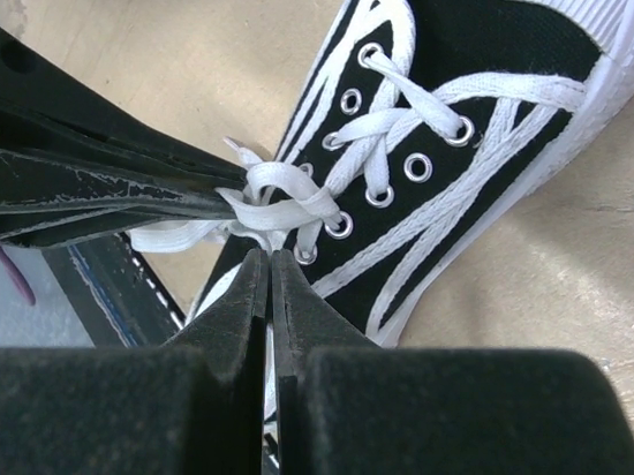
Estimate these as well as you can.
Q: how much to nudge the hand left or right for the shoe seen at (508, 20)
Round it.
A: 6 cm to the right
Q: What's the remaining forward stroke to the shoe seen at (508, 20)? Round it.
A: approx. 4 cm
